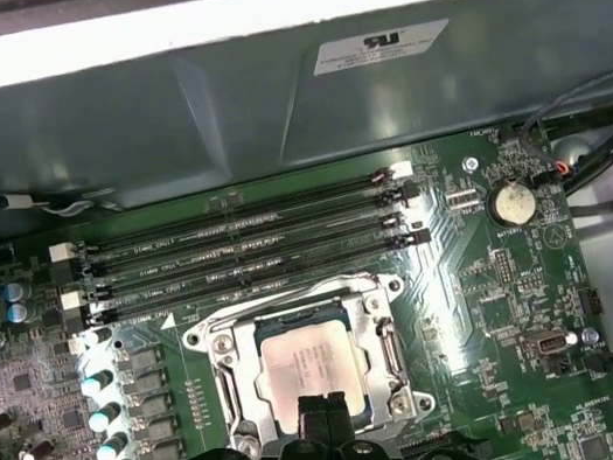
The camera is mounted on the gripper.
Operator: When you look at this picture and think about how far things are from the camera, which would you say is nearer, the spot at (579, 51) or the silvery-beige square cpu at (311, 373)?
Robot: The spot at (579, 51)
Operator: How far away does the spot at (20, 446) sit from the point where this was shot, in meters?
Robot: 0.192m
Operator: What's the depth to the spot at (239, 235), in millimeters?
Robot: 208mm
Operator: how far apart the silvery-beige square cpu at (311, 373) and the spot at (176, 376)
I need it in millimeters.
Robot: 59mm
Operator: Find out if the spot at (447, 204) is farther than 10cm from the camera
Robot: Yep
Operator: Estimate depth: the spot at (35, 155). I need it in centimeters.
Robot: 12.7cm
